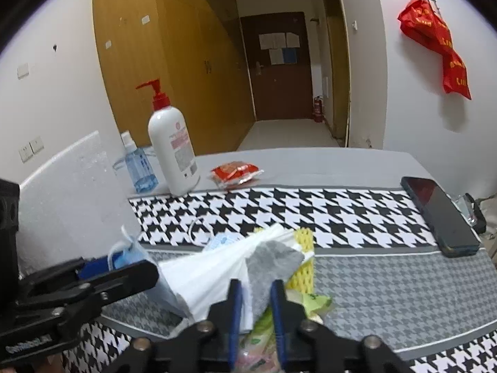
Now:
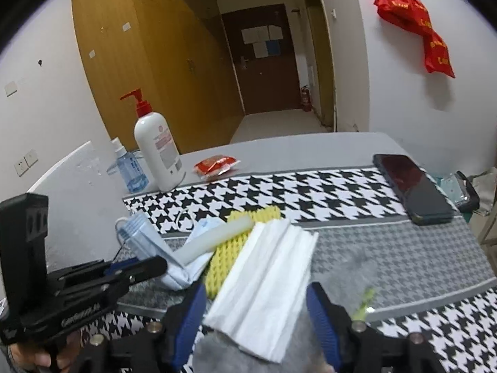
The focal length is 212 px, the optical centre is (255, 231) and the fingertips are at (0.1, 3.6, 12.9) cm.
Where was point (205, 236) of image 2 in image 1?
[223, 253]
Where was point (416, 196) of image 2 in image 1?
[445, 226]
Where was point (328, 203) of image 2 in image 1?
[360, 227]
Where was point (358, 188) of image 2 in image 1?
[389, 212]
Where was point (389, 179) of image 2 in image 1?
[419, 204]
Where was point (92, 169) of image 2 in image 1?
[97, 164]
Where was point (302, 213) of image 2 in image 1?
[334, 237]
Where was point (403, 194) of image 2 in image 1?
[434, 223]
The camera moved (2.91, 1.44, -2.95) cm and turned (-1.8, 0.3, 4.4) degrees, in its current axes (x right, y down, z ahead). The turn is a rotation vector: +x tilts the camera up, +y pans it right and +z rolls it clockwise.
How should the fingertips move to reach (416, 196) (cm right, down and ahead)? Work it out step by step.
Same point in image 1: (445, 226)
Lens distortion: too large to triangulate
Estimated depth ≈ 21.7 cm
Right of the camera ≈ 21.2 cm
Down from the camera ≈ -4.5 cm
From the fingertips = (right, down, depth) − fingertips = (21.2, -4.5, 21.7) − (0.1, 3.6, 12.9) = (21.1, -8.1, 8.8) cm
Would the fingertips close on that exact spot? no
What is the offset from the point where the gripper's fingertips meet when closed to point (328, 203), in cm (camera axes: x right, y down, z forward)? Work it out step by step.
Same point in image 1: (360, 227)
Lens distortion: too large to triangulate
Estimated depth ≈ 25.6 cm
Right of the camera ≈ 9.2 cm
Down from the camera ≈ -3.5 cm
From the fingertips = (right, down, depth) − fingertips = (9.2, -3.5, 25.6) − (0.1, 3.6, 12.9) = (9.1, -7.1, 12.7) cm
Would the fingertips close on that exact spot? no
